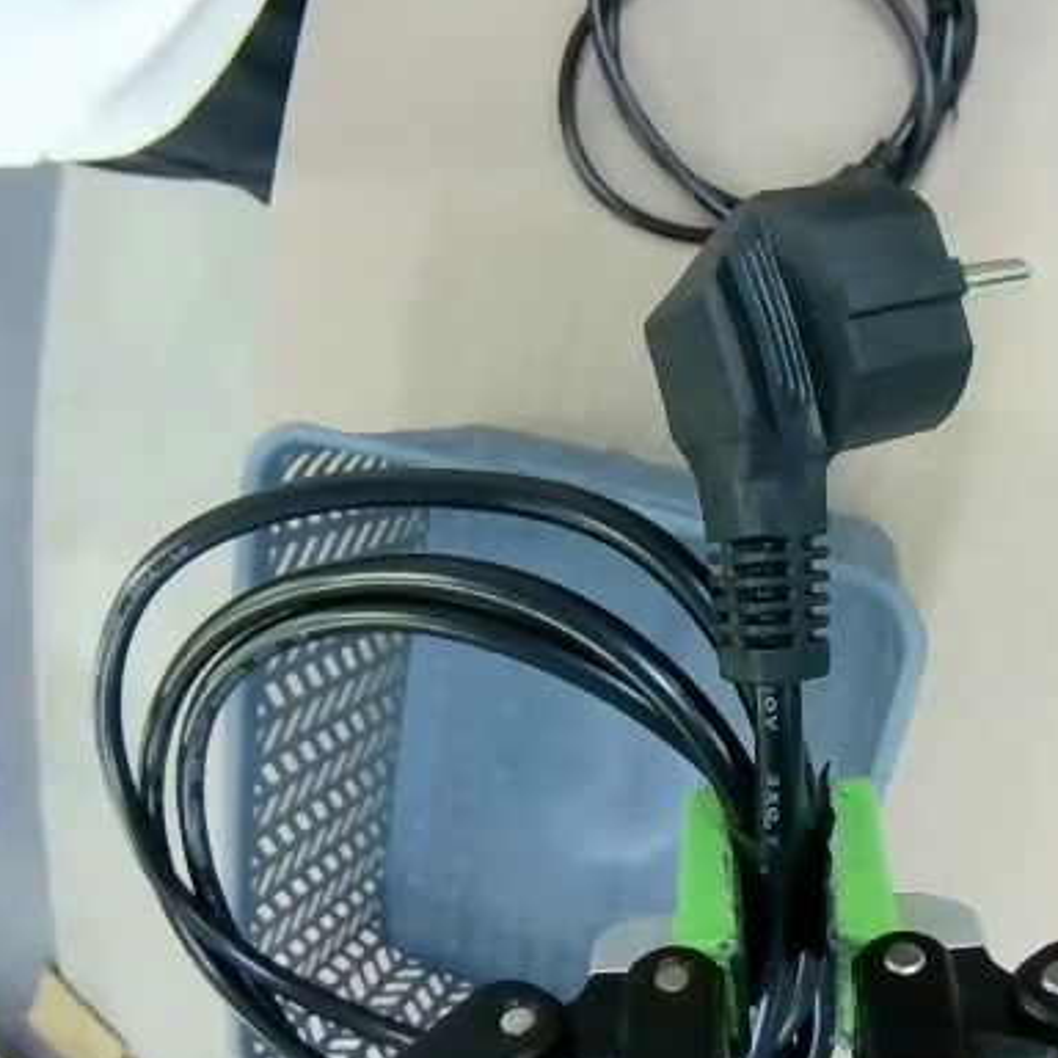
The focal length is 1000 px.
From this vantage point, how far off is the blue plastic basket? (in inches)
Approximately 19.0 inches.

